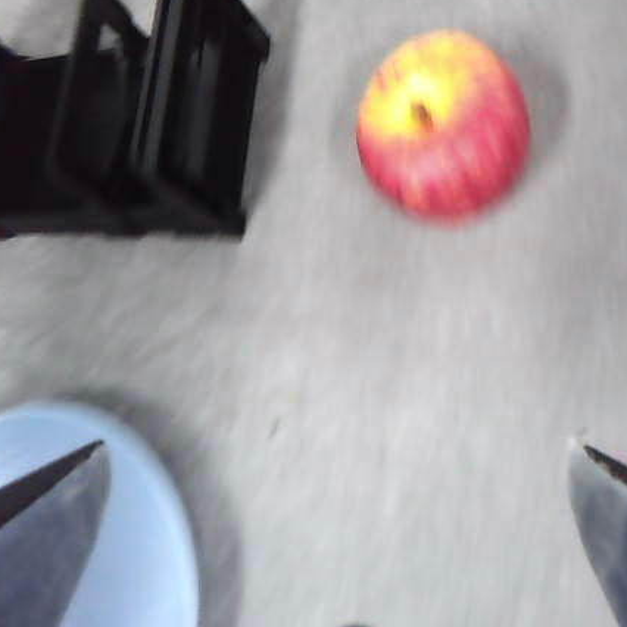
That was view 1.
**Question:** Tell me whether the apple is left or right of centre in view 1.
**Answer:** right

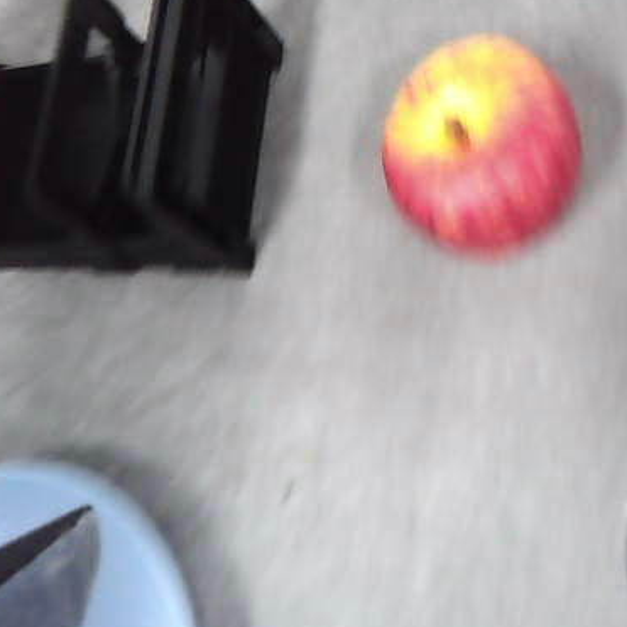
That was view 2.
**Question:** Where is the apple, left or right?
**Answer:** right

